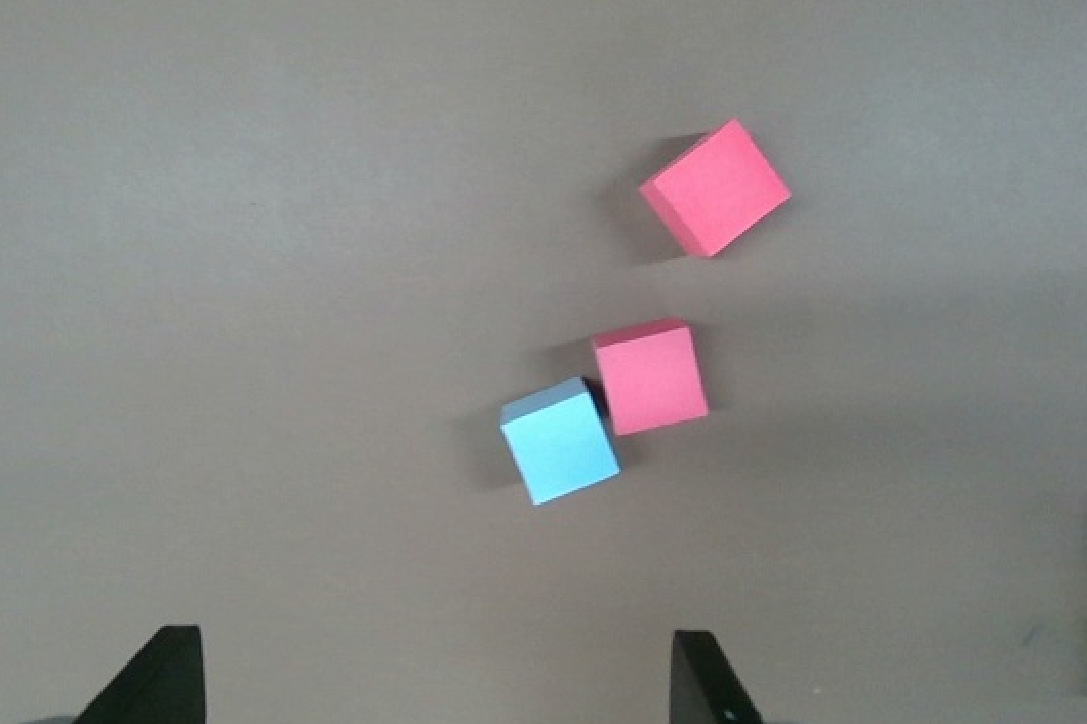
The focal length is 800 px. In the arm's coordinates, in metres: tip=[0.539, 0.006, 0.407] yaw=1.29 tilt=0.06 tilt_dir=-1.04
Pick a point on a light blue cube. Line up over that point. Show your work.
Light blue cube: pixel (554, 433)
Where the gripper would land: (495, 387)
Offset right in the picture ≈ 0.040 m
Offset up in the picture ≈ -0.023 m
Picture right, in the arm's axes = (cos(yaw), sin(yaw)) = (cos(1.29), sin(1.29)) = (0.277, 0.961)
Picture up, in the arm's axes = (-sin(yaw), cos(yaw)) = (-0.961, 0.277)
Move = offset right · picture right + offset up · picture up = 0.040 · (0.277, 0.961) + (-0.023) · (-0.961, 0.277) = (0.033, 0.032) m
Target = tip + move = (0.539, 0.006) + (0.033, 0.032) = (0.572, 0.038) m
Length of the move = √(0.033² + 0.032²) = 0.046 m
Lined up before moving (within 0.02 m)? 0.046 ≥ 0.02, so no
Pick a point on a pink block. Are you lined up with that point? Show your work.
Pink block: pixel (722, 183)
Where the gripper would land: (495, 387)
Offset right in the picture ≈ 0.145 m
Offset up in the picture ≈ 0.133 m
Picture right, in the arm's axes = (cos(yaw), sin(yaw)) = (cos(1.29), sin(1.29)) = (0.277, 0.961)
Picture up, in the arm's axes = (-sin(yaw), cos(yaw)) = (-0.961, 0.277)
Move = offset right · picture right + offset up · picture up = 0.145 · (0.277, 0.961) + 0.133 · (-0.961, 0.277) = (-0.088, 0.176) m
Target = tip + move = (0.539, 0.006) + (-0.088, 0.176) = (0.451, 0.182) m
Length of the move = √((-0.088)² + 0.176²) = 0.197 m
Lined up (within 0.02 m)? 0.197 ≥ 0.02, so no
